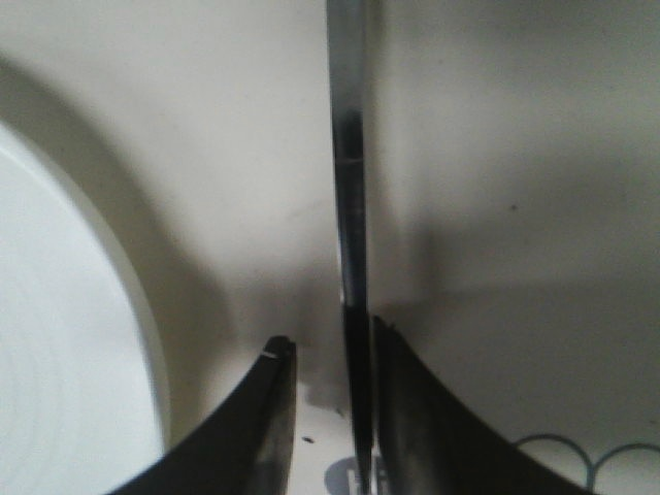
Input: Along the approach direction, how far must the gripper still advance to reach the round white plate at 84,418 (inches)? Answer in JSON.
Output: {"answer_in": 0.7}
Input: how much left or right till im lined up with the round white plate at 84,418
(Unit: inches) Answer in JSON. Use signs: + is right.
Output: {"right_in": -2.8}
